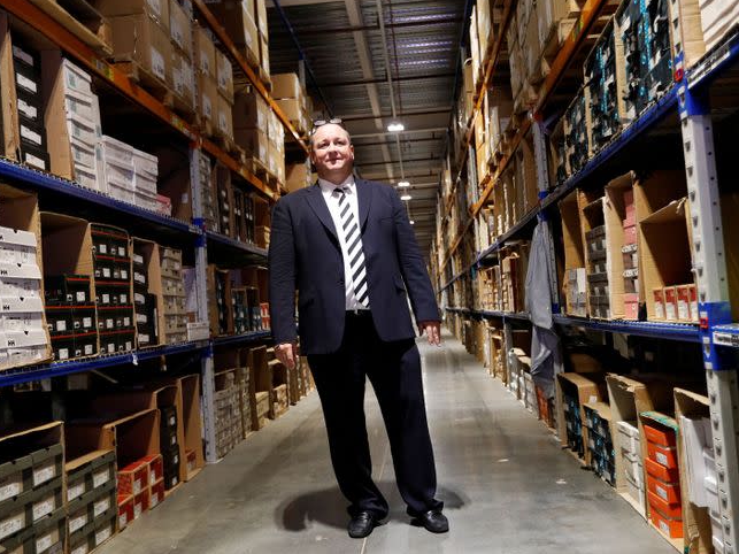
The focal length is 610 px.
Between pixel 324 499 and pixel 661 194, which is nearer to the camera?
pixel 661 194

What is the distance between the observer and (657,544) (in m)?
2.50

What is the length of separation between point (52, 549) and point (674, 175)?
123 inches

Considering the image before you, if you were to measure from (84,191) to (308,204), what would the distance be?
1.10m

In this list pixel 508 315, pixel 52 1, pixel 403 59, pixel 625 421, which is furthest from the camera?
pixel 403 59

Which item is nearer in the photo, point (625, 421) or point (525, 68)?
point (625, 421)

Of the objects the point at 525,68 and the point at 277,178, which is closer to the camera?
the point at 525,68

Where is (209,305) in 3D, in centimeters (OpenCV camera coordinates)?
(-126, 22, 488)

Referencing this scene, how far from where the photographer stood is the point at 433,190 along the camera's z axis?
22.1m

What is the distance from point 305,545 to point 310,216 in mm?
1499

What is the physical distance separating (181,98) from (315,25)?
5.28 meters

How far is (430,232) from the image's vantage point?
1287 inches

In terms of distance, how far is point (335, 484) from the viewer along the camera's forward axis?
147 inches

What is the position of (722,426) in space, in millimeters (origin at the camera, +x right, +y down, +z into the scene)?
(1145, 486, 1943)

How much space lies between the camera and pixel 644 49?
98.1 inches

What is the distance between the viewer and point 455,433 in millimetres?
4983

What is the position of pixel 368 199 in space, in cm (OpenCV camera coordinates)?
(0, -37, 293)

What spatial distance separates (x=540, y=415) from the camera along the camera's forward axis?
204 inches

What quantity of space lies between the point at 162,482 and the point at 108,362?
1.00m

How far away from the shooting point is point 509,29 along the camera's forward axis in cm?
505

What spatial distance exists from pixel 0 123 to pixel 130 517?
2.08 metres

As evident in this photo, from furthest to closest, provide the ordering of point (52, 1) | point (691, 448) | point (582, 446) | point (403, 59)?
1. point (403, 59)
2. point (582, 446)
3. point (52, 1)
4. point (691, 448)

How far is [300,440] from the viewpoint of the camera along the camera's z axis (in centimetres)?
513
